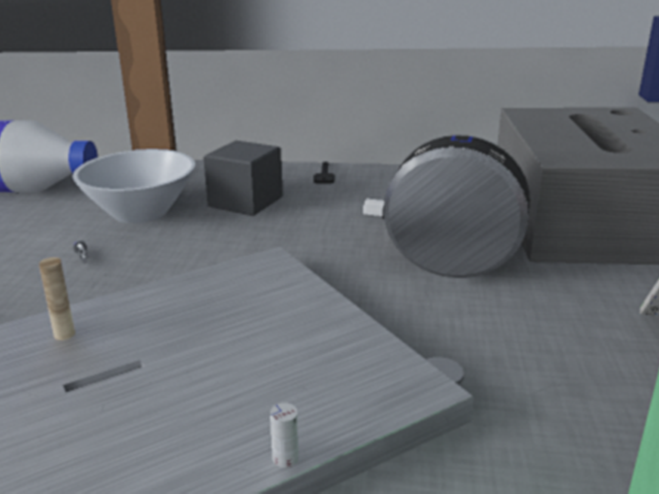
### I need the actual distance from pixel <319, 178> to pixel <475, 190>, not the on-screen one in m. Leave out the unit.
0.209

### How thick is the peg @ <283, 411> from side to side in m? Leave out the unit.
0.010

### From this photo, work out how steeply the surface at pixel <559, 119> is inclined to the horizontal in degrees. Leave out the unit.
0

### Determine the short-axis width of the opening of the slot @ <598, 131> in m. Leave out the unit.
0.019

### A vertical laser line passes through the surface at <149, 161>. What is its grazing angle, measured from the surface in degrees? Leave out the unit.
31

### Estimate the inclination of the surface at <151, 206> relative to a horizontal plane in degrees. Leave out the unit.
54

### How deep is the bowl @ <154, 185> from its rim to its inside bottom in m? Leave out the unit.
0.031

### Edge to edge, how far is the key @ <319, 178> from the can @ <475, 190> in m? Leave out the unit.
0.136

